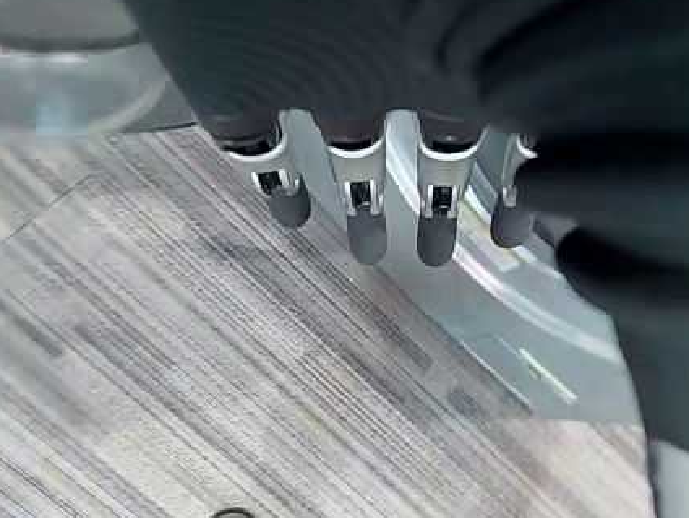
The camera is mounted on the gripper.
Which one is farther, camera-wise: the point at 385,444 or the point at 482,88?
The point at 385,444
Give me the depth of the point at 151,38.
Roughly 8.3 cm
Work out how far the point at 124,315 is from the camera's viewpoint.
Roughly 61.8 cm
Work out which of the point at 250,246 and the point at 445,111 is closer to the camera.
The point at 445,111
Range to the point at 621,250?
Roughly 5.8 cm
What's the length of the vector from the point at 385,444 to the point at 482,88?
Roughly 62.5 cm
distance the point at 621,250 and the point at 445,111
Roughly 3.3 cm
